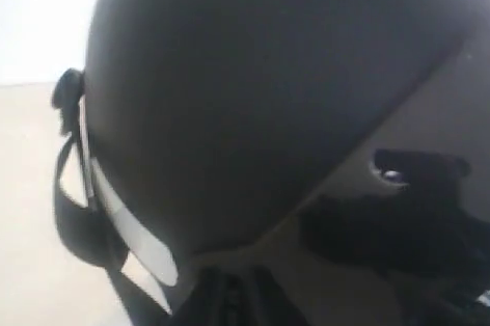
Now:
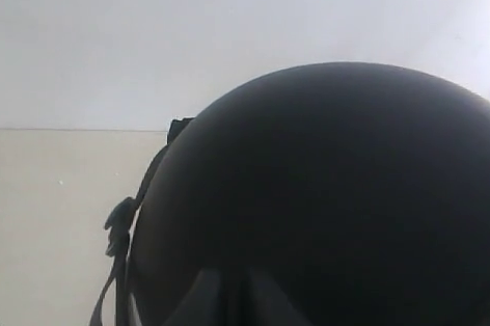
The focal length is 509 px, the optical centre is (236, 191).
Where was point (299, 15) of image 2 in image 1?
out of view
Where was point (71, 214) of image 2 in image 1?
[48, 165]
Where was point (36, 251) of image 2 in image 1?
[17, 204]
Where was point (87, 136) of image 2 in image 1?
[53, 89]
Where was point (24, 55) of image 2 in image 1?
out of view
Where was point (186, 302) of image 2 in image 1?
on the gripper
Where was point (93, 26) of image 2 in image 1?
out of view
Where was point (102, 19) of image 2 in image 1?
out of view
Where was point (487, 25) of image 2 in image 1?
out of view
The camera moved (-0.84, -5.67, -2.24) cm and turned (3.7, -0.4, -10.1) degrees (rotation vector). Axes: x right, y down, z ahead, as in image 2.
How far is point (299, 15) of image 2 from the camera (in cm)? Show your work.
In image 1: out of view, so can't triangulate
Depth by eye ≈ 77.8 cm
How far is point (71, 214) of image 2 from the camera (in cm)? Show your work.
In image 1: (48, 165)
Lens distortion: small
With the camera's turn undone = (48, 165) rotated by (-3.7, 0.4, 10.1) degrees = (57, 166)
Disparity in y = 166 - 214 = -48 px
Pixels from centre = 166 - 191 = -25 px
Depth = (focal length · move down - pixels from centre · move ahead) / disparity = (509 · (-5.67) - (-25) · (-2.24)) / (-48) = (-2886.03 - 56) / (-48) = -2942.03 / (-48) = 61.3 cm
